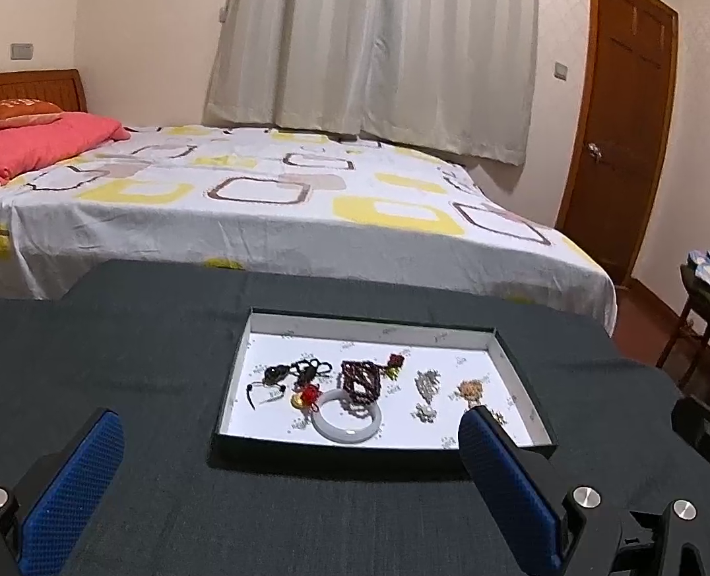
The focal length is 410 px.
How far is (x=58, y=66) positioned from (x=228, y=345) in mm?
2190

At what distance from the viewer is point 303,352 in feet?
1.562

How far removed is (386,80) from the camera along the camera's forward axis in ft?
5.967

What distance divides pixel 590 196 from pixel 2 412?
2718 mm

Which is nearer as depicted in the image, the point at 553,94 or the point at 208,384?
the point at 208,384

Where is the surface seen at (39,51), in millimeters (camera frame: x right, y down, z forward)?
(-1526, -1243, 1331)

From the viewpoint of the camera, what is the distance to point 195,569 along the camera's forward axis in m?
0.220

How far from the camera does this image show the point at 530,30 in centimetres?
170.1

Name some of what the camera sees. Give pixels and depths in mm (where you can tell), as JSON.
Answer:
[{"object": "red charm", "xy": [310, 396], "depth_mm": 390}, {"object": "dark cloth table", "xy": [161, 374], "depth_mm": 395}, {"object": "white bangle", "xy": [349, 425]}, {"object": "bed", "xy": [227, 203], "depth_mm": 761}, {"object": "dark red bead bracelet", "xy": [362, 381]}, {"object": "white floor", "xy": [497, 393], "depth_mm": 458}]

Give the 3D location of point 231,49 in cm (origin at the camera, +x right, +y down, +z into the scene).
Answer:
(-56.2, -118.8, 169.6)

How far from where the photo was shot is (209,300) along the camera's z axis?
1.853 feet

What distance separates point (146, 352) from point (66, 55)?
2228 mm

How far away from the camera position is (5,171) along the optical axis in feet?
2.637

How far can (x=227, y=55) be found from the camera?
172.2 centimetres

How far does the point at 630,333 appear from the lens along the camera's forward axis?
1901 millimetres

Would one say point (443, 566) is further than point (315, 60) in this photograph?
No

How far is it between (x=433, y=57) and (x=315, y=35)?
1.899 ft

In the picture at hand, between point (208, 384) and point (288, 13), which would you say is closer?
point (208, 384)
